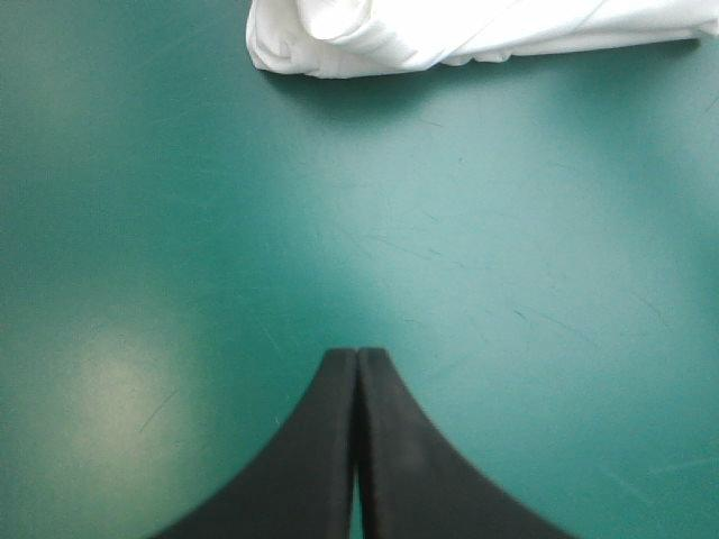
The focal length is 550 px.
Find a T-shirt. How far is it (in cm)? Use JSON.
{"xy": [451, 34], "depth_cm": 31.1}
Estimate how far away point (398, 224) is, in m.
0.325
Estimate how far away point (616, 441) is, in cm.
31.4
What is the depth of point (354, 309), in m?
0.320
